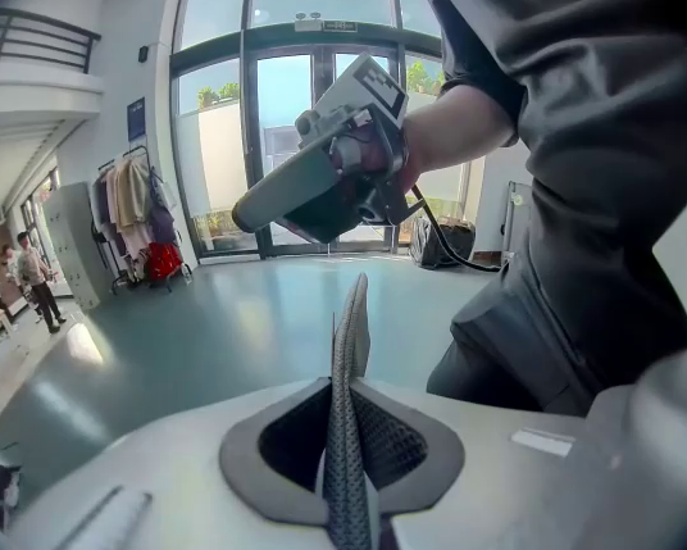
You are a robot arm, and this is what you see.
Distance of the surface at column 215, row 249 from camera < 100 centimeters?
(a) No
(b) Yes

a

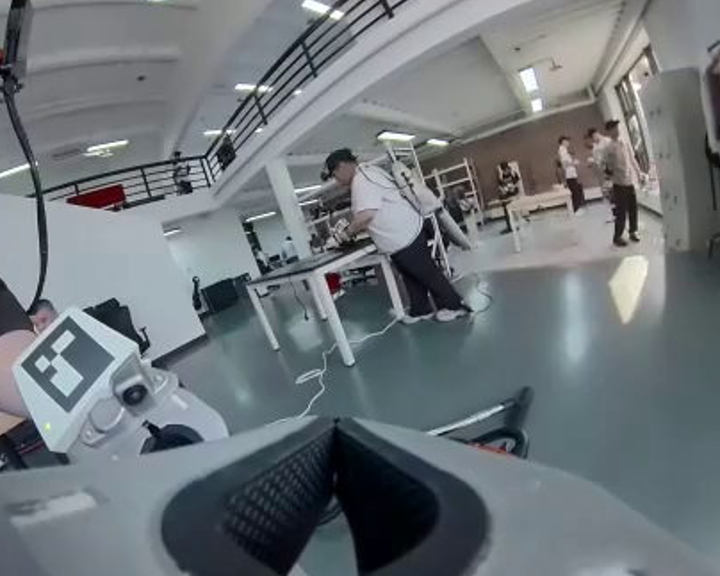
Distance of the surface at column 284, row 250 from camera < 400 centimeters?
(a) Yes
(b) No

b

